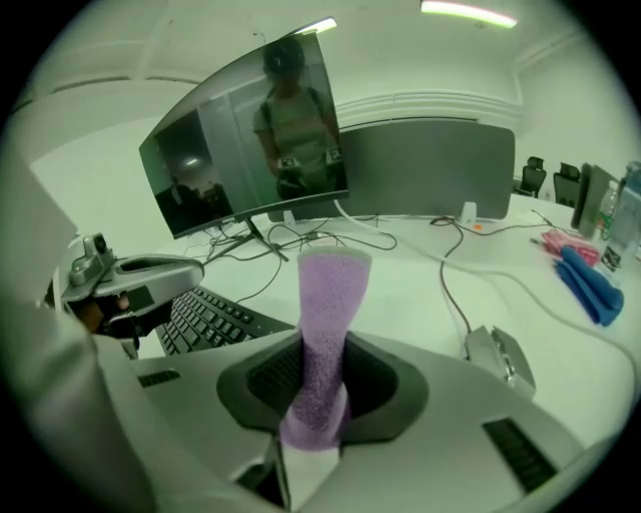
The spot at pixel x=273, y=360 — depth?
6.1 cm
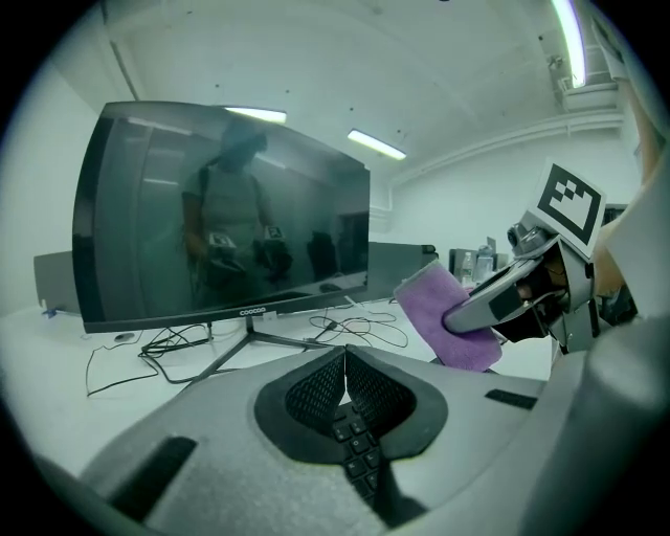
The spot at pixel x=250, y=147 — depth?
21.0 cm
